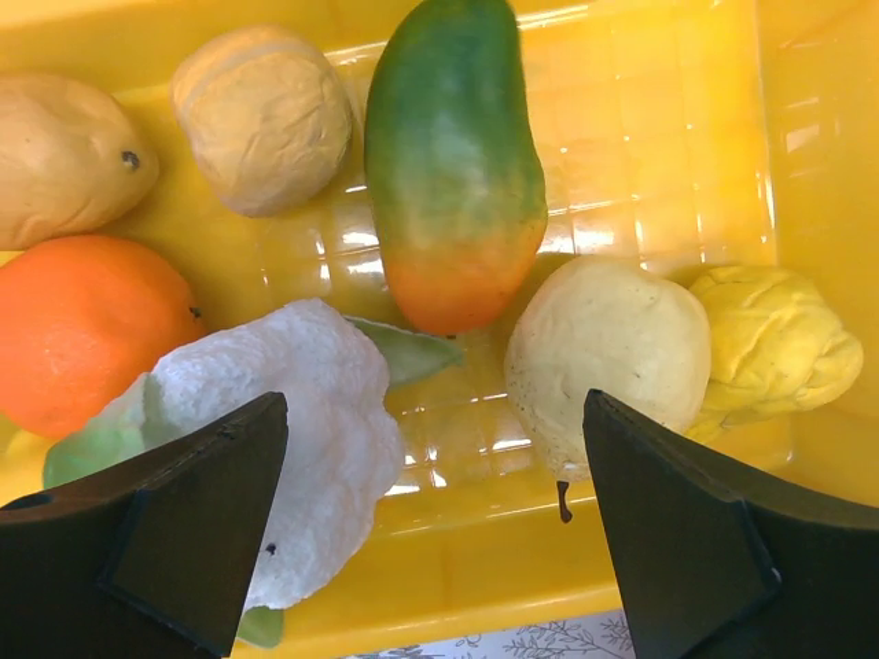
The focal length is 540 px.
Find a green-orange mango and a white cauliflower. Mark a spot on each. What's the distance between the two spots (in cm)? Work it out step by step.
Green-orange mango: at (453, 151), depth ~ 16.4 cm
White cauliflower: at (330, 440), depth ~ 16.7 cm
Difference across the image ~ 9.6 cm
Depth difference = 16.7 - 16.4 = 0.3 cm
Total distance = sqrt(difference across the image**2 + depth difference**2) = sqrt(9.6**2 + 0.3**2) = 9.6 cm
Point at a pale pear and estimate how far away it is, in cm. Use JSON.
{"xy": [604, 350], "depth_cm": 17.5}
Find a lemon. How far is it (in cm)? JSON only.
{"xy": [62, 158], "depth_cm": 17.5}
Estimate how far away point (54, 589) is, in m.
0.060
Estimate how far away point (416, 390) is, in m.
0.247
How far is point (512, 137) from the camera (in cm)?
17.0
